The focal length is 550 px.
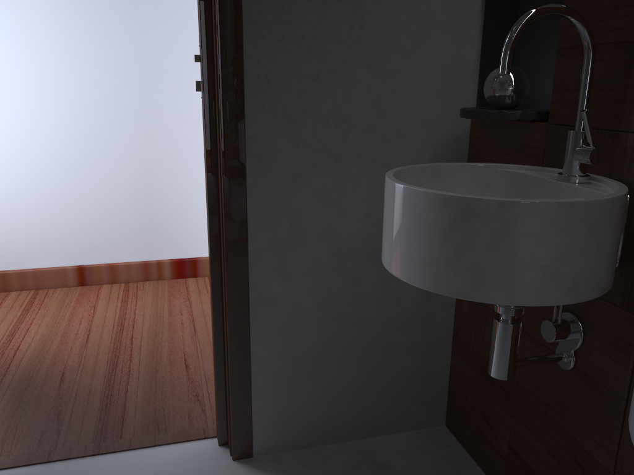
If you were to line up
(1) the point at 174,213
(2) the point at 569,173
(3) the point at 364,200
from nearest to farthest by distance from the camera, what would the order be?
(2) the point at 569,173 < (3) the point at 364,200 < (1) the point at 174,213

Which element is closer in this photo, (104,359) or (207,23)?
(207,23)

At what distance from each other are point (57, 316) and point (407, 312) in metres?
1.70

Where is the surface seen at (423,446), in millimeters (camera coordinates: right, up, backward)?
(314, -618, -1625)

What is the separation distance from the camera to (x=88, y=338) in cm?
228

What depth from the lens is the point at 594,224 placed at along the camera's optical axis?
2.73 ft

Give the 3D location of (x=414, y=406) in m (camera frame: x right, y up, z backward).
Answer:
(0.30, -0.51, -1.67)

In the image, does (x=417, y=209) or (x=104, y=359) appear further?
(x=104, y=359)

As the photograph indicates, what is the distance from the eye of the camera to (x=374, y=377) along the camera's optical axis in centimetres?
161

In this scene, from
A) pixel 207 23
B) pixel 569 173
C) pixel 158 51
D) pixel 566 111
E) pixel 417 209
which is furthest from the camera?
pixel 158 51

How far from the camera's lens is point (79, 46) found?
2581 millimetres

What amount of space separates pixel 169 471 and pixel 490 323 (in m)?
0.96

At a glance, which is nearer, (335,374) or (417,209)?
(417,209)

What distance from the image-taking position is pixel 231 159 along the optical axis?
1329 millimetres

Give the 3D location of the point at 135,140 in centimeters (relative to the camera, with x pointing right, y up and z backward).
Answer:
(-91, 49, -275)

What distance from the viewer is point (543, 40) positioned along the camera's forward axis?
1345 mm

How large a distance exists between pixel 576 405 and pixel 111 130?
2380mm

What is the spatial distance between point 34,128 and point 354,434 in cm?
208

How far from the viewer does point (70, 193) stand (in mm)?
2740

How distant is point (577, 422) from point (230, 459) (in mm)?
926

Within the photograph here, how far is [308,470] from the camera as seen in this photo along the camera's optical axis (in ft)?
4.97

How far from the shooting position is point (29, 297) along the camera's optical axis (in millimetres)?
2695

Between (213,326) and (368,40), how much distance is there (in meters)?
0.85
